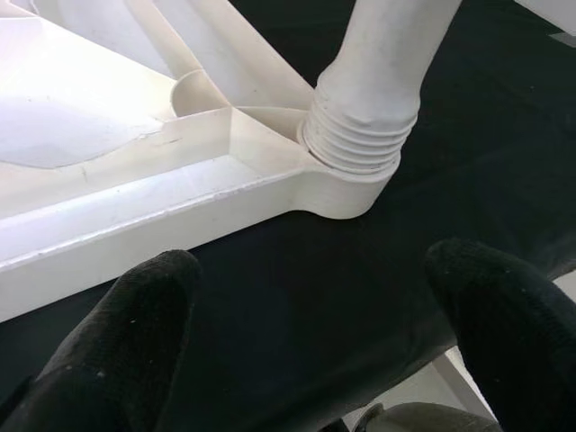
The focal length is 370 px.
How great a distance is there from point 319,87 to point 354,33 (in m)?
0.036

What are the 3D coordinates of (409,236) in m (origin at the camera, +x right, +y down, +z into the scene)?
(0.077, 0.014, 0.239)

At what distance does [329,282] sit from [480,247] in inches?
5.12

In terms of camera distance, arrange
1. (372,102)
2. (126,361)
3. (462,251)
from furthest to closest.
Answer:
(372,102) > (462,251) > (126,361)

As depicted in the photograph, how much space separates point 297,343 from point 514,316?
14.0cm

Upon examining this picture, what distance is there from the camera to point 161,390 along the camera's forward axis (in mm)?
69

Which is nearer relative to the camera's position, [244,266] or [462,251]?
[462,251]

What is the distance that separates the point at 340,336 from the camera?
20.0 cm

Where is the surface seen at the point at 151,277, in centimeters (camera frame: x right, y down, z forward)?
(-3.0, 1.3, 7.8)

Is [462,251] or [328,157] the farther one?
[328,157]

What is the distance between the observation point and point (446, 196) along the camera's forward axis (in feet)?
0.877

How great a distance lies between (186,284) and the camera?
0.288 ft

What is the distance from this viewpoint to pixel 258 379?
0.180 metres

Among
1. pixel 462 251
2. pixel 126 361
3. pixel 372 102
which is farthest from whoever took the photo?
pixel 372 102

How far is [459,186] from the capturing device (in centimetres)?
27.7

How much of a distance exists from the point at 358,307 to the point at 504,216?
14.0 centimetres

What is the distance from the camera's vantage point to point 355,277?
0.218 m

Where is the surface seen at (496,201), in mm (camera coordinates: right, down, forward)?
(154, -11, 275)

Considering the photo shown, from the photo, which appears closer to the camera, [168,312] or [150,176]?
[168,312]

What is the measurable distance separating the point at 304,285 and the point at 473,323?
0.138m

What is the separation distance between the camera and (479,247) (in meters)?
0.089

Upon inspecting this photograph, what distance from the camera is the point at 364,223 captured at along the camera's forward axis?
238 millimetres

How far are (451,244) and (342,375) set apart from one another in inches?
4.69
